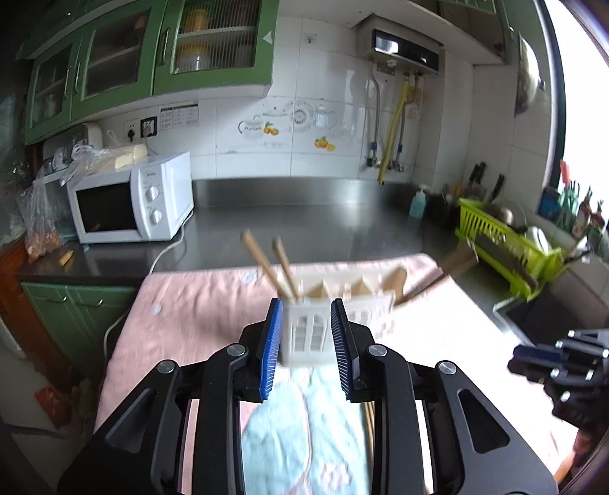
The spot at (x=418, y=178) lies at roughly 1.082 m from the camera.
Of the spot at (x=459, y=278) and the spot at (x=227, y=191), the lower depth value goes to the spot at (x=459, y=278).
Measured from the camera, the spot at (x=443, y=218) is 0.948 m away.
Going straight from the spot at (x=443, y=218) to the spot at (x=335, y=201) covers 0.521 m.
